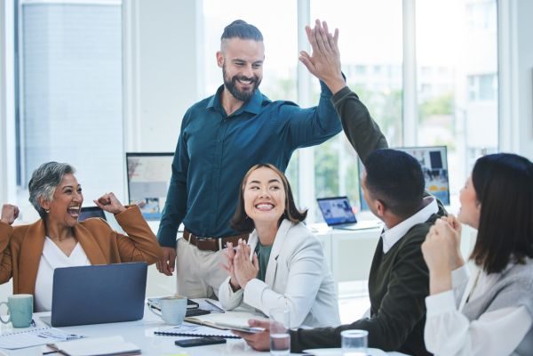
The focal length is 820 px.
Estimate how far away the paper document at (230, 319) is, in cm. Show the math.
Endpoints: (185, 319), (265, 318)
True size ≈ 27.9 cm
Size in pixels = √((265 − 185)² + (319 − 318)²) = 80 px
Distance = focal length × true size / size in pixels = 820 × 27.9 / 80 = 286.0 cm
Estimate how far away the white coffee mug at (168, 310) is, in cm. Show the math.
Endpoints: (153, 306), (186, 306)
True size ≈ 11.6 cm
Size in pixels = 186 − 153 = 33 px
Distance = focal length × true size / size in pixels = 820 × 11.6 / 33 = 288.2 cm
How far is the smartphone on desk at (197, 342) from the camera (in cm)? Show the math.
Endpoints: (175, 343), (226, 339)
True size ≈ 15.7 cm
Size in pixels = √((226 − 175)² + (343 − 339)²) = 51 px
Distance = focal length × true size / size in pixels = 820 × 15.7 / 51 = 252.4 cm
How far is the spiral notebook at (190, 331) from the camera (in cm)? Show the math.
Endpoints: (153, 333), (238, 336)
True size ≈ 27.6 cm
Size in pixels = √((238 − 153)² + (336 − 333)²) = 85 px
Distance = focal length × true size / size in pixels = 820 × 27.6 / 85 = 266.3 cm
